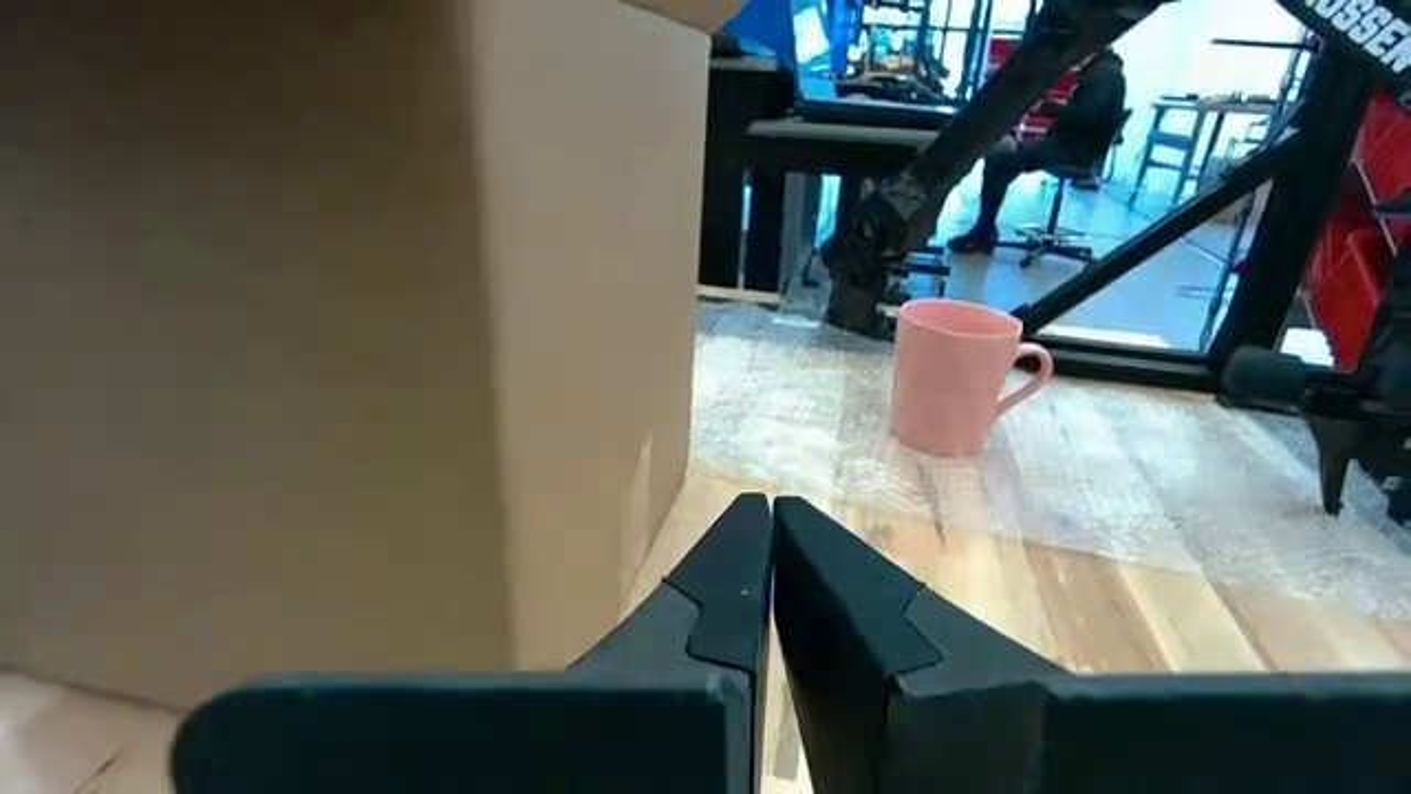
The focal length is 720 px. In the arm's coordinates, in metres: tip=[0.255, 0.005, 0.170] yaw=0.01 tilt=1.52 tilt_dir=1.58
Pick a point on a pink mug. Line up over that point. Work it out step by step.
Pink mug: at (957, 338)
Where the gripper would land: below the picture
Offset right in the picture ≈ 0.159 m
Offset up in the picture ≈ 0.372 m
Picture right, in the arm's axes = (cos(yaw), sin(yaw)) = (cos(0.01), sin(0.01)) = (1.000, 0.010)
Picture up, in the arm's axes = (-sin(yaw), cos(yaw)) = (-0.010, 1.000)
Move = offset right × picture right + offset up × picture up = 0.159 × (1.000, 0.010) + 0.372 × (-0.010, 1.000) = (0.155, 0.374) m
New position = tip + move = (0.255, 0.005) + (0.155, 0.374) = (0.410, 0.379) m
Length of the move = √(0.155² + 0.374²) = 0.405 m
Lined up already (within 0.02 m)? 0.405 ≥ 0.02, so no
